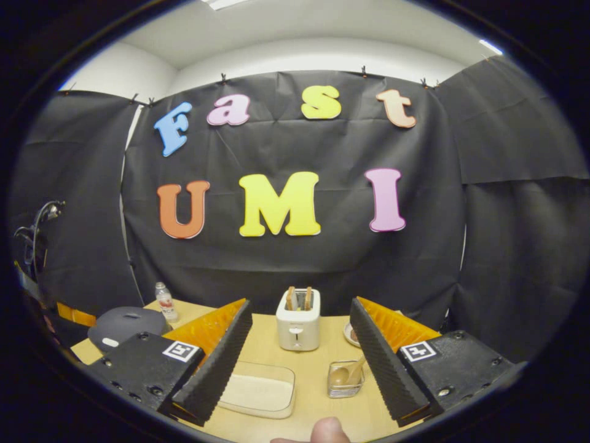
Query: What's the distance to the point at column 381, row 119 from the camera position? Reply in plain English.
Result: The scene depth at the point at column 381, row 119 is 83.5 cm.
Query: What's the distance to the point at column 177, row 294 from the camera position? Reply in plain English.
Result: The estimated depth of the point at column 177, row 294 from the camera is 86.3 cm.
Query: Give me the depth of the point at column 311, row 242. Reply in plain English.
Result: The point at column 311, row 242 appears at a camera distance of 83.6 cm.
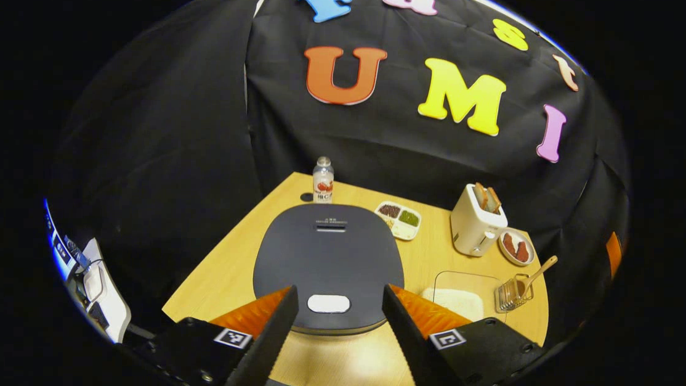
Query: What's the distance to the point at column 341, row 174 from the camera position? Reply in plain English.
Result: The scene depth at the point at column 341, row 174 is 80.1 cm.
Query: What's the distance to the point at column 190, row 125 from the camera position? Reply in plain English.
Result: The estimated depth of the point at column 190, row 125 from the camera is 51.2 cm.
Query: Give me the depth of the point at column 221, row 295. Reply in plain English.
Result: The point at column 221, row 295 appears at a camera distance of 30.9 cm.
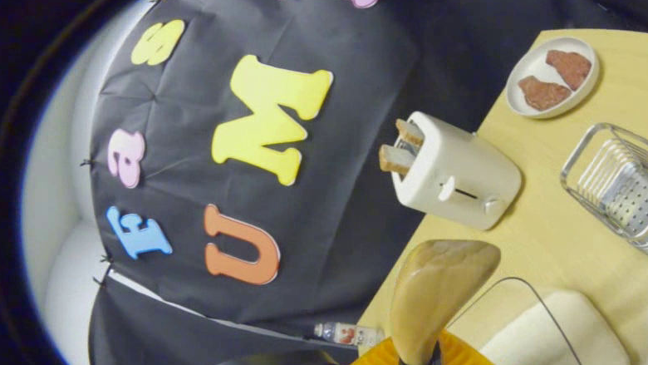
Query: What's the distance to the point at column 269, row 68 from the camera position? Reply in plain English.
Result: The scene depth at the point at column 269, row 68 is 66.7 cm.
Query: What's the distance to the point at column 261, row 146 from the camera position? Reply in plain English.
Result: The estimated depth of the point at column 261, row 146 from the camera is 75.4 cm.
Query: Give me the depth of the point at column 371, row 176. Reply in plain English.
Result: The point at column 371, row 176 appears at a camera distance of 71.0 cm.
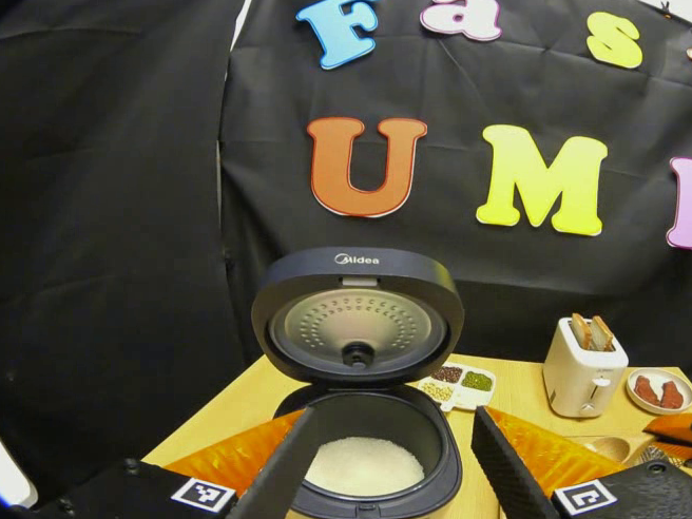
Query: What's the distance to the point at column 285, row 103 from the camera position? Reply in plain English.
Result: The scene depth at the point at column 285, row 103 is 84.5 cm.
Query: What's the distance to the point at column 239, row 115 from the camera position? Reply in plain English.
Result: The estimated depth of the point at column 239, row 115 from the camera is 85.1 cm.
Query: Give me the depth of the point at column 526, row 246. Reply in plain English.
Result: The point at column 526, row 246 appears at a camera distance of 73.6 cm.
